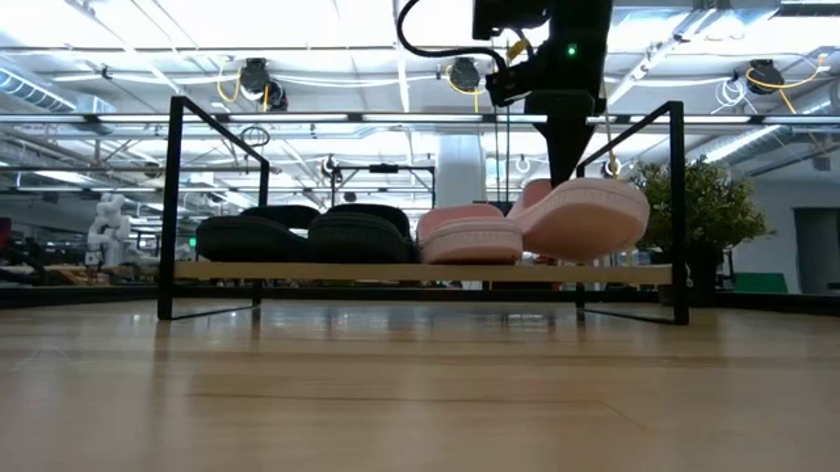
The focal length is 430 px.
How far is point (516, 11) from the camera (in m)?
0.40
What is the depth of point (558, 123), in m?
0.41
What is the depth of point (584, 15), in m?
0.39
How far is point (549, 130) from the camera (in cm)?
43.0
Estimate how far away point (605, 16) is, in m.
0.39
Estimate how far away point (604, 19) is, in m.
0.39
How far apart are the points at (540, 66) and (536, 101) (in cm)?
7.4
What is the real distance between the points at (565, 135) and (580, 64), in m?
0.07
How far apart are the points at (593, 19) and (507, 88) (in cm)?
9.5
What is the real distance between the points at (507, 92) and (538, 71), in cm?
3.6
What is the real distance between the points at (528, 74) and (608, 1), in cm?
9.0
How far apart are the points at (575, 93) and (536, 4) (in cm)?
11.7
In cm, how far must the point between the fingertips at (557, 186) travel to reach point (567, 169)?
2.4
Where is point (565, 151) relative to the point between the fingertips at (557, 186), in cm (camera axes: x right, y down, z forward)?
0.0, -3.3, -2.5
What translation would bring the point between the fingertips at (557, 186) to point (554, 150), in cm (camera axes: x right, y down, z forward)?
-1.0, -3.5, -2.2
